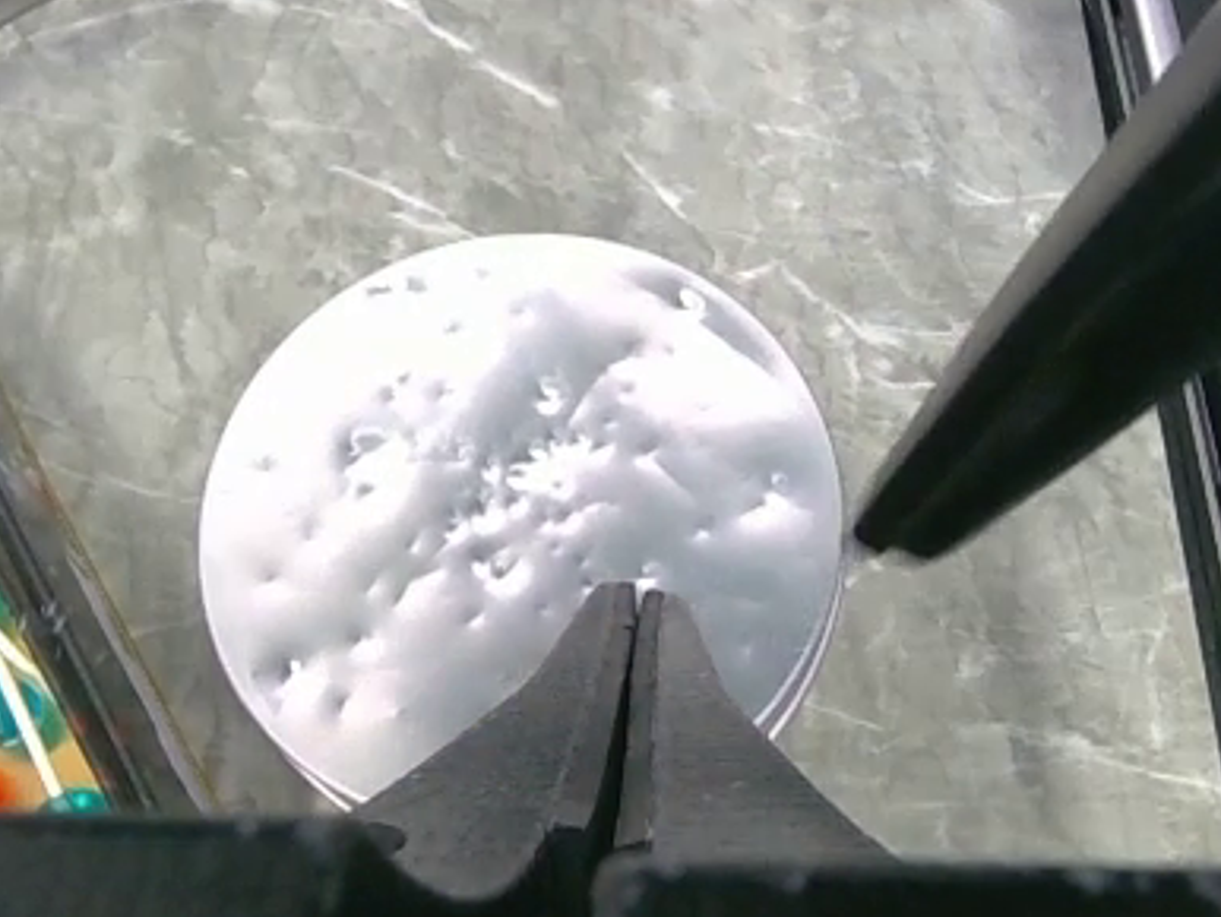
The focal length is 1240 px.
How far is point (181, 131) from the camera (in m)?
0.310
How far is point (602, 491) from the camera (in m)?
0.162
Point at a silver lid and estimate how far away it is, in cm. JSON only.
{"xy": [514, 425], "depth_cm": 16.5}
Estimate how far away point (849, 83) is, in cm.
31.7
